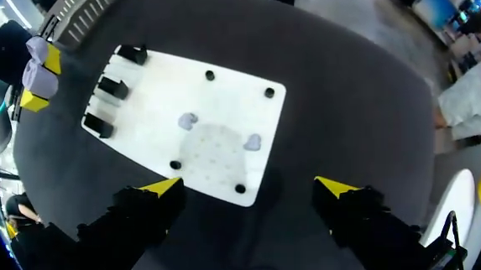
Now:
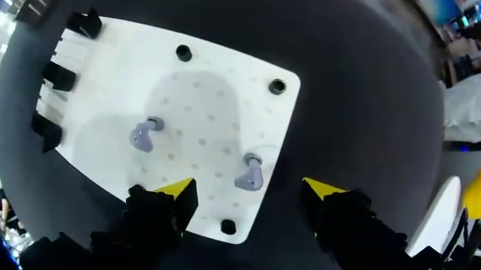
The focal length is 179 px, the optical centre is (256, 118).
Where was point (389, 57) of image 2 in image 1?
[361, 65]
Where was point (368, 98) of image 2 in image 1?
[342, 98]
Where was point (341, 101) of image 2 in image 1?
[318, 101]
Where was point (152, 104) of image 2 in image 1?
[188, 109]
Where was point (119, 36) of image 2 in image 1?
[161, 64]
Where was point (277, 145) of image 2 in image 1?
[272, 131]
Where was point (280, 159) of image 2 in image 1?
[275, 142]
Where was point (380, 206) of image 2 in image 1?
[369, 185]
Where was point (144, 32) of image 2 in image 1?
[180, 62]
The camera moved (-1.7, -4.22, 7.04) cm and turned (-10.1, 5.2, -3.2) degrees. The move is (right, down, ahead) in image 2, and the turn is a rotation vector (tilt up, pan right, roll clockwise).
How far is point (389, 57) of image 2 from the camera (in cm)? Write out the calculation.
In image 1: (361, 65)
Lens distortion: too large to triangulate
Estimated depth ~ 17.7 cm
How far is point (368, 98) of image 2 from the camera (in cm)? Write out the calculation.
In image 1: (342, 98)
Lens distortion: too large to triangulate
Estimated depth ~ 16.4 cm
